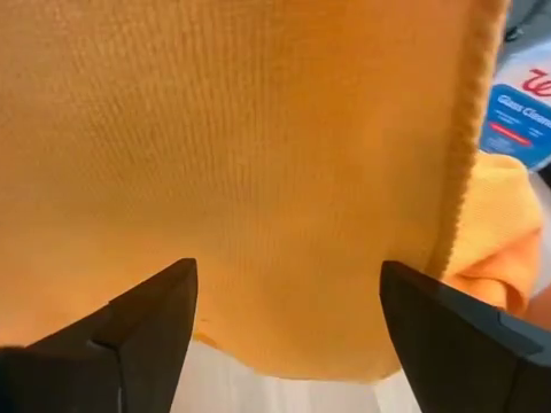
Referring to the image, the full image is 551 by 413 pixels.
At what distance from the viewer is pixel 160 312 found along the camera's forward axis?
0.239ft

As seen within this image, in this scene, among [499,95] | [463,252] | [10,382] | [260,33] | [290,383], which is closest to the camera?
[10,382]

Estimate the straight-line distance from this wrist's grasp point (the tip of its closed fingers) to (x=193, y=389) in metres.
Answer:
0.158

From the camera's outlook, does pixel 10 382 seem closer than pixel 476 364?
Yes

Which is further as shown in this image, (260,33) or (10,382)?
(260,33)

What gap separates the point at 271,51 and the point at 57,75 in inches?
2.32

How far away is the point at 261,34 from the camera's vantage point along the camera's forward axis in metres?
0.090

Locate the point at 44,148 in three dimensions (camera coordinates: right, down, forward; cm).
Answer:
(-7.2, -1.8, 11.1)

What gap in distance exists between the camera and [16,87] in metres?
0.100

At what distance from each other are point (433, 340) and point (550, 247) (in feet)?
1.292

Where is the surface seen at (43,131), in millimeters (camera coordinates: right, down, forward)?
(-70, -23, 108)

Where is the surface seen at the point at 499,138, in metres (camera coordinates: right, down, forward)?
(0.244, -0.075, 0.419)

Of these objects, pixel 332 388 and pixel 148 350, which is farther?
pixel 332 388

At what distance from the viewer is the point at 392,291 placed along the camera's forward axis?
3.92 inches

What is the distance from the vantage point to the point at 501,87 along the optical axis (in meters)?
0.398

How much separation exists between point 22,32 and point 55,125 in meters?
0.025

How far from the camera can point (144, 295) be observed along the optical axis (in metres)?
0.077

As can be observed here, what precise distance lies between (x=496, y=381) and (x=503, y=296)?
274 millimetres

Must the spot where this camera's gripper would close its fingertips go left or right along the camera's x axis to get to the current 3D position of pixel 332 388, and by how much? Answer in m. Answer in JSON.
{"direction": "right", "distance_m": 0.033}

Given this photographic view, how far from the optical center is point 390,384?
259 mm

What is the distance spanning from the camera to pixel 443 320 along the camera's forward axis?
0.255 feet

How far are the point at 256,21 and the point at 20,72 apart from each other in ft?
0.219

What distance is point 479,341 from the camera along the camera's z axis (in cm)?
6.8

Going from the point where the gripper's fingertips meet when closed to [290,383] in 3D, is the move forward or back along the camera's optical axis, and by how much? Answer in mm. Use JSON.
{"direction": "forward", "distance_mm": 133}

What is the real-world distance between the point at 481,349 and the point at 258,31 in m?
0.082

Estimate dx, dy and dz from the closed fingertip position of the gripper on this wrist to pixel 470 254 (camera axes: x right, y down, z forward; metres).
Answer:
(0.149, 0.019, 0.194)

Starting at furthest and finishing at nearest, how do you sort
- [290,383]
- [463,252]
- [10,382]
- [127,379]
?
[463,252] > [290,383] > [127,379] > [10,382]
